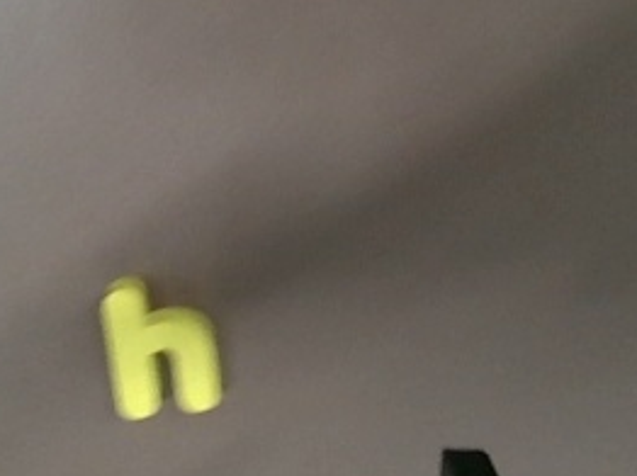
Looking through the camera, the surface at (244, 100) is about 21.0 centimeters away.
